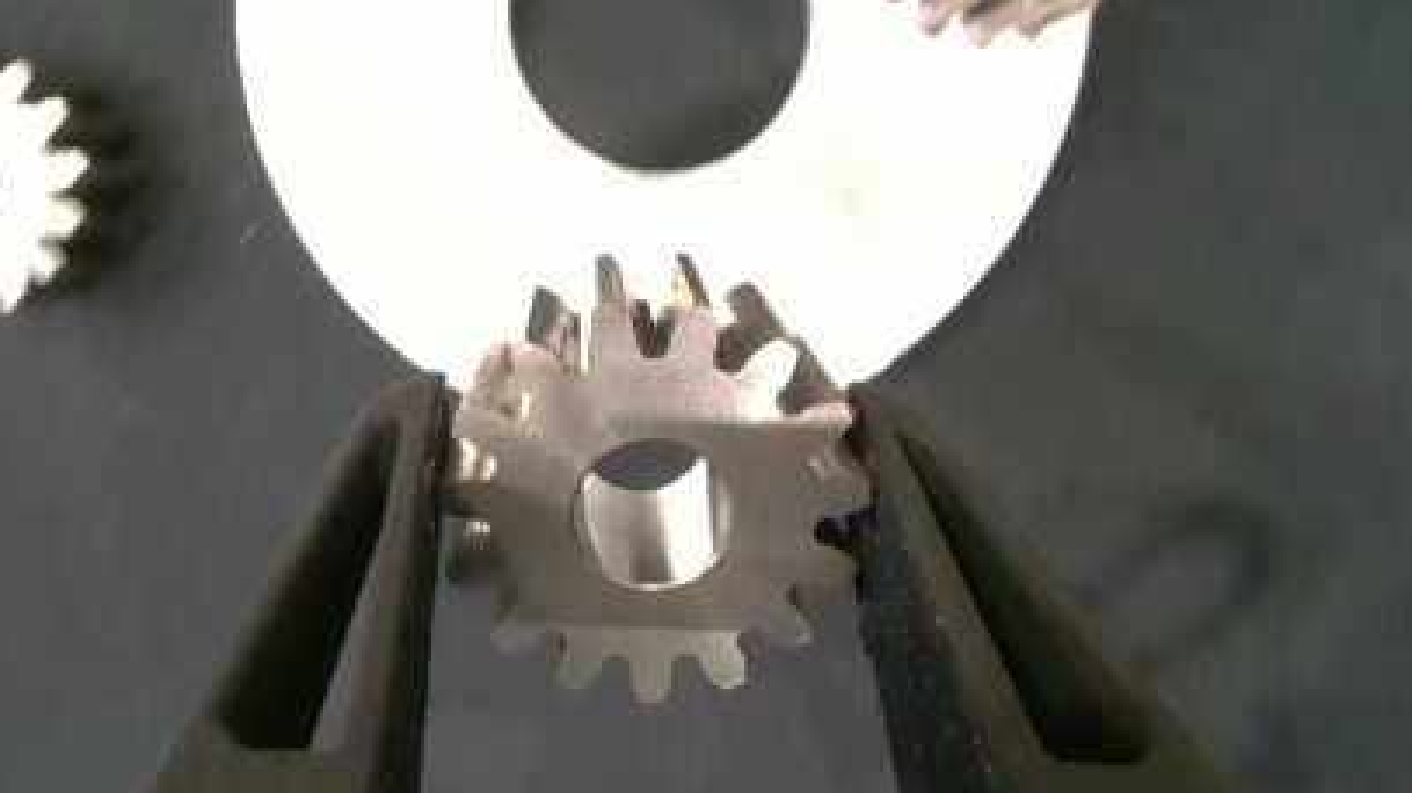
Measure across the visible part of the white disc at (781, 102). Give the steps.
Actual size ~ 13.6 cm
Opposite edges: (248, 102), (1069, 102)
Apparent size = 1069 - 248 = 821 px
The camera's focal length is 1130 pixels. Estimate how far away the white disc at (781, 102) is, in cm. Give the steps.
Distance = focal length * actual size / apparent size = 1130 * 13.6 / 821 = 18.7 cm
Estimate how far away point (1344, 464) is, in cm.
20.2
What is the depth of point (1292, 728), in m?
0.213
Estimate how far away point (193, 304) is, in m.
0.203
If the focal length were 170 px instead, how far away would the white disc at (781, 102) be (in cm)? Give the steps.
Distance = focal length * actual size / apparent size = 170 * 13.6 / 821 = 2.8 cm
